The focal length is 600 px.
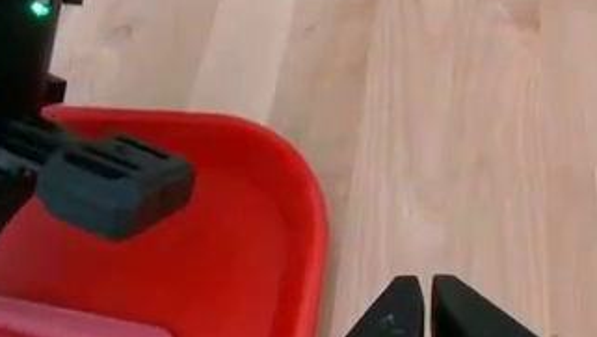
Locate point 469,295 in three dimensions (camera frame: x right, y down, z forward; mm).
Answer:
(27, 20, 92)

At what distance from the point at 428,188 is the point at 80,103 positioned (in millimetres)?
195

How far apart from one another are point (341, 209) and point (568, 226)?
0.342ft

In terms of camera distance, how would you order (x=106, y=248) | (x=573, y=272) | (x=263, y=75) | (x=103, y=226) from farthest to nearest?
(x=263, y=75) > (x=106, y=248) > (x=573, y=272) > (x=103, y=226)

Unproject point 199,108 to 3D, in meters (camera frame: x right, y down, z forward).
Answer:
(-0.051, -0.031, 0.330)

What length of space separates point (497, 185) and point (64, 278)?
205mm

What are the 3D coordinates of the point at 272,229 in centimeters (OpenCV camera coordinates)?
(-1.1, 2.9, 28.1)

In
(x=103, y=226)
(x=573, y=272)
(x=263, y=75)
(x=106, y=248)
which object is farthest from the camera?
(x=263, y=75)

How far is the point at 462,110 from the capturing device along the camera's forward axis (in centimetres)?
30.2

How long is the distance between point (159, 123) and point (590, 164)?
208mm

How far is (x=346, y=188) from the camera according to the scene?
0.949 ft

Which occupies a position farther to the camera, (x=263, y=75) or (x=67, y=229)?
(x=263, y=75)

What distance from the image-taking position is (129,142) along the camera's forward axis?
0.233m

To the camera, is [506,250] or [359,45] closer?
[506,250]

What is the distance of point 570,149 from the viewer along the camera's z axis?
27.9 centimetres

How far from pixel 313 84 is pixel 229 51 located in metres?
0.056

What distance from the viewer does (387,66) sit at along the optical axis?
1.067 ft

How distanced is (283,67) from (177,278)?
0.422 feet

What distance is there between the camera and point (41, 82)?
0.779 feet

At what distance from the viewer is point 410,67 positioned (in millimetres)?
322

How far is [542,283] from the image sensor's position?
24.7 cm

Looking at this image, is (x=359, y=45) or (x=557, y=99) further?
(x=359, y=45)

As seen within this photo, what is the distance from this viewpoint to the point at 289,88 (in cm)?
32.8
